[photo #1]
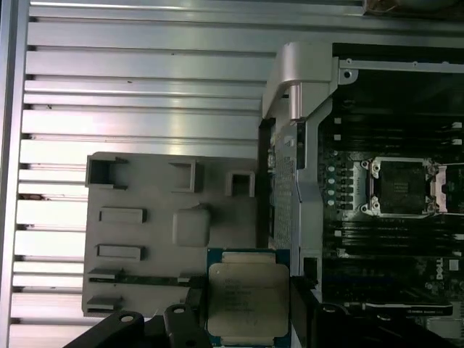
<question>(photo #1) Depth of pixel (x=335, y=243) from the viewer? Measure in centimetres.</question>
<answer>35.1 cm.</answer>
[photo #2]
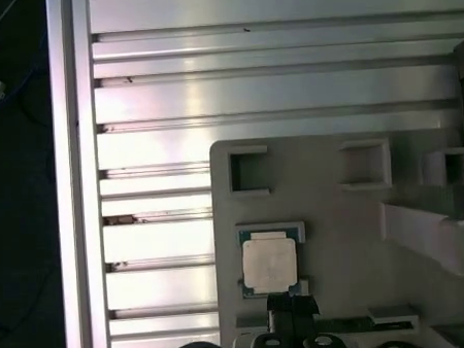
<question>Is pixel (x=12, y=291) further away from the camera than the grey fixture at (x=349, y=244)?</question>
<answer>Yes.</answer>
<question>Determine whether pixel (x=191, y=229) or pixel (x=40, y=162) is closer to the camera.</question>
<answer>Pixel (x=191, y=229).</answer>
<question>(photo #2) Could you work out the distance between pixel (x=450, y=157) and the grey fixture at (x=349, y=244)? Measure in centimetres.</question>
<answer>10.8 cm.</answer>
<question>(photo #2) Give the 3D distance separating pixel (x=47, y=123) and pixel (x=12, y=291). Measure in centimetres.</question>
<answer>48.4 cm.</answer>
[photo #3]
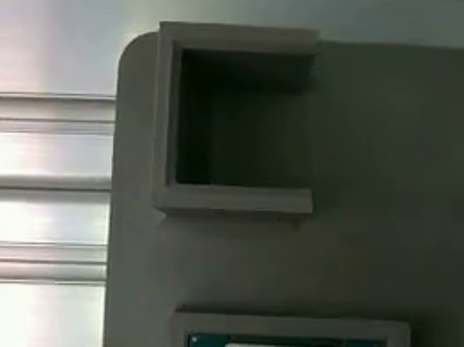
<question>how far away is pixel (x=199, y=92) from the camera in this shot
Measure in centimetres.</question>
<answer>17.1 cm.</answer>
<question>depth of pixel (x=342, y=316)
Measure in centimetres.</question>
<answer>17.8 cm.</answer>
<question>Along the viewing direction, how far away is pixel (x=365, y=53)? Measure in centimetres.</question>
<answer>18.4 cm.</answer>
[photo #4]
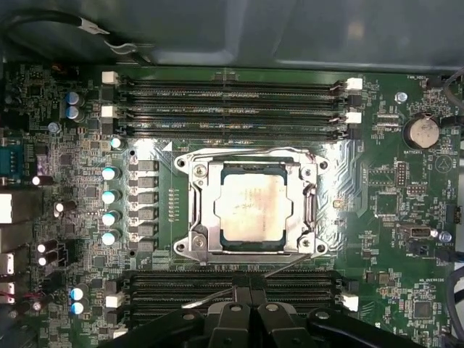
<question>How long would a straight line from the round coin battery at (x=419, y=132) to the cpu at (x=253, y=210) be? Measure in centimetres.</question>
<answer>12.3 cm.</answer>
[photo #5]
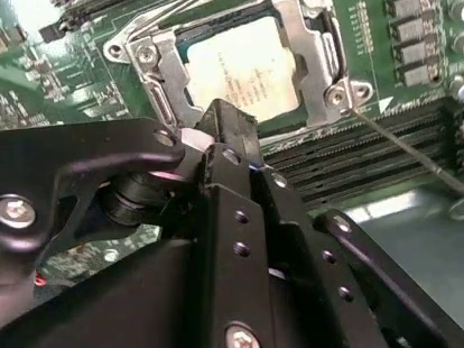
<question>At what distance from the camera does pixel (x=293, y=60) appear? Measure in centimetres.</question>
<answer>18.3 cm.</answer>
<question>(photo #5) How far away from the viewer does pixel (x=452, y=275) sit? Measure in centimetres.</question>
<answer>19.7 cm.</answer>
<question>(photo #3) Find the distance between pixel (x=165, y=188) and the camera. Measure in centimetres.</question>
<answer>14.2 cm.</answer>
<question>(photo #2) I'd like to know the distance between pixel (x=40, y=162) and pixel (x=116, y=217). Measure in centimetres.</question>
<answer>94.6 cm.</answer>
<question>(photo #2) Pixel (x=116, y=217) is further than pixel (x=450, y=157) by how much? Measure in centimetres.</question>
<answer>4.9 cm.</answer>
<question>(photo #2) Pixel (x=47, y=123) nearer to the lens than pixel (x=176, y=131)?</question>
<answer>No.</answer>
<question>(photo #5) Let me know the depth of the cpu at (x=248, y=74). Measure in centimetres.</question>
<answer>18.5 cm.</answer>
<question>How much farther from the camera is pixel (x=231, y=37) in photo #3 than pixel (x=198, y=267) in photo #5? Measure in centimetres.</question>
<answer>6.9 cm.</answer>
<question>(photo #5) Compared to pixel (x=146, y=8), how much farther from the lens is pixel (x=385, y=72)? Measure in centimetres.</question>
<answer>2.6 cm.</answer>
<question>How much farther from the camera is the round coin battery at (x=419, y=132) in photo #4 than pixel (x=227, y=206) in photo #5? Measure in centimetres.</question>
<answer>9.4 cm.</answer>
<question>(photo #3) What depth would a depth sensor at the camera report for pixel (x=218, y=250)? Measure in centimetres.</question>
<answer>17.9 cm.</answer>
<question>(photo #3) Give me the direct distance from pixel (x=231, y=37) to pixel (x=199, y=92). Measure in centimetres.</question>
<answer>2.6 cm.</answer>
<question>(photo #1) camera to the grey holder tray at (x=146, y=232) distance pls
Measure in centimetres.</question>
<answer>36.4 cm.</answer>
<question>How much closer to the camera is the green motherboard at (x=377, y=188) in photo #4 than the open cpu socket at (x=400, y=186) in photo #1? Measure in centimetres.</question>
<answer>16.0 cm.</answer>
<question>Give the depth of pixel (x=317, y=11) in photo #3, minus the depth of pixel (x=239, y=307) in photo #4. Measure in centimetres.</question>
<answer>7.7 cm.</answer>
